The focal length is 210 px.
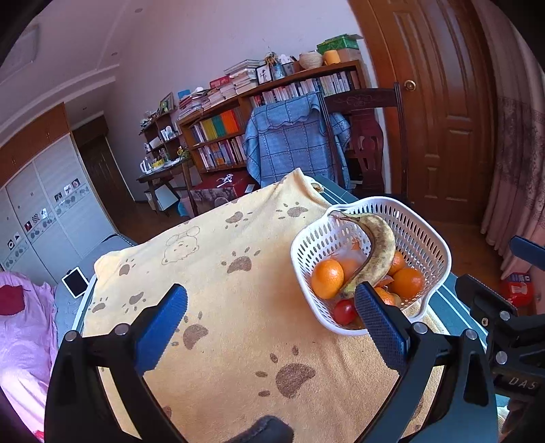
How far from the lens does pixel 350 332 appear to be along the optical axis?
15.5 cm

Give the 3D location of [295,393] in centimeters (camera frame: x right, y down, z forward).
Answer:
(2.6, 17.9, 17.0)

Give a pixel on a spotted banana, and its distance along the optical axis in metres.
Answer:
(382, 245), 0.212 metres

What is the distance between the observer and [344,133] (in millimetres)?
906

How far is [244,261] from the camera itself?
0.36 m

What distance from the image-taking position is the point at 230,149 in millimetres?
1655

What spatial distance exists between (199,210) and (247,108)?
3.049 feet

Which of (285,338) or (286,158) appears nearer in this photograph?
(285,338)

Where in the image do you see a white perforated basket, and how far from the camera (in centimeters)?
[410,231], 22.9 centimeters

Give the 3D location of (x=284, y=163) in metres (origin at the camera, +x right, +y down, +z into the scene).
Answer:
(0.079, -0.354, 1.168)

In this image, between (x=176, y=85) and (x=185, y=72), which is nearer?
(x=185, y=72)

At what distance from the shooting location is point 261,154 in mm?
1208

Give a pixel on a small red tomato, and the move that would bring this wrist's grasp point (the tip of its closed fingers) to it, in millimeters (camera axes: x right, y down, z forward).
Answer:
[344, 312], offset (79, 59, 70)

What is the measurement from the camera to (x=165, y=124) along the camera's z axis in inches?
80.49

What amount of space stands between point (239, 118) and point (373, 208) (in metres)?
1.46

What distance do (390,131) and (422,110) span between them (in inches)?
10.34

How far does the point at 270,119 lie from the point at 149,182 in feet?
7.36

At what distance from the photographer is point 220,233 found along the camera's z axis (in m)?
0.46

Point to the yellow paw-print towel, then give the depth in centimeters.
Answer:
(221, 273), 35.0 centimeters

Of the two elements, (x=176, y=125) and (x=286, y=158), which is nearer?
(x=286, y=158)

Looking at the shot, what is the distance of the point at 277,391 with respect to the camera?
0.18 meters
